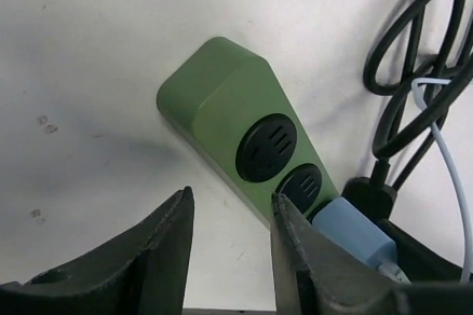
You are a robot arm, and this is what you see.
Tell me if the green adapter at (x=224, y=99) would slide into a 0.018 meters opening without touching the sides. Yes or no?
No.
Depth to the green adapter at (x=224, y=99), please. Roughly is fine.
~17 centimeters.
